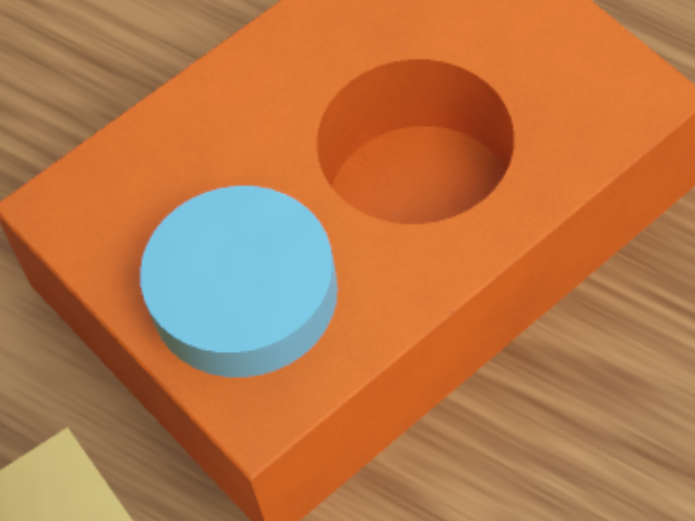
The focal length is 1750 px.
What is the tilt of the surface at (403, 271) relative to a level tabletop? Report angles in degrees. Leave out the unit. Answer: 0
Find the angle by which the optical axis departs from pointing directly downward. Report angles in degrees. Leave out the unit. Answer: 30
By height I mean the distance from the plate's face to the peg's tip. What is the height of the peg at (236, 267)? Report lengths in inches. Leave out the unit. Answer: 0.4
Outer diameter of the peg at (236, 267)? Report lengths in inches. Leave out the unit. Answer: 1.4
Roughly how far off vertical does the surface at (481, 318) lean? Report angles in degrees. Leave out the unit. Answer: 0
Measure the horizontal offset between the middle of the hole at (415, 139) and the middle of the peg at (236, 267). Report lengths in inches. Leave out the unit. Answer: 1.8
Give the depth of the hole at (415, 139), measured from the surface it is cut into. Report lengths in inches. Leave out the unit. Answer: 0.9
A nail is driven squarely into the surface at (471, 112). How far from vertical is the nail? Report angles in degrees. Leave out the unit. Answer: 90
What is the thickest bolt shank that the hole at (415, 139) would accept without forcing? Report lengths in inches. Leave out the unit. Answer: 1.5
